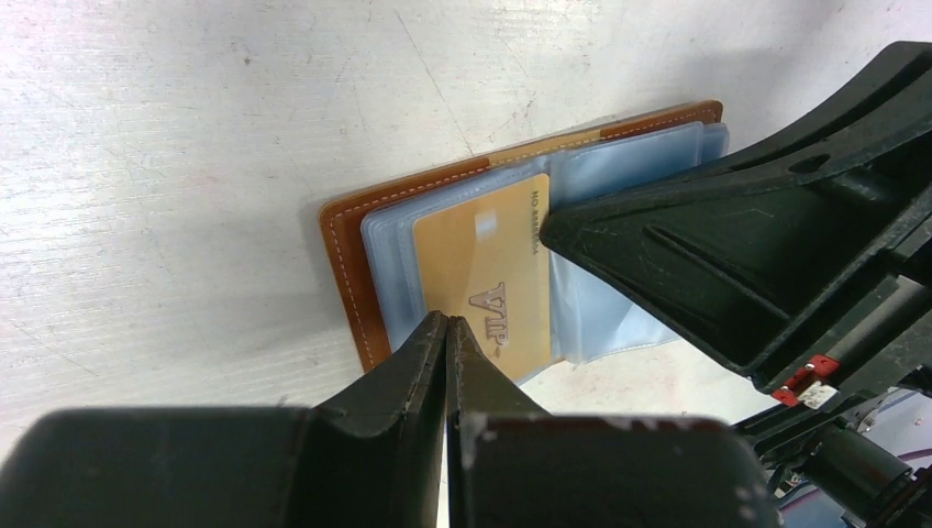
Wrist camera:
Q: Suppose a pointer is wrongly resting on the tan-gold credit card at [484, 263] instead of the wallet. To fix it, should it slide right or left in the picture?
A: Left.
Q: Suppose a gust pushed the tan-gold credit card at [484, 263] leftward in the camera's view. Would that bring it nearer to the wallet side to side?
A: Yes.
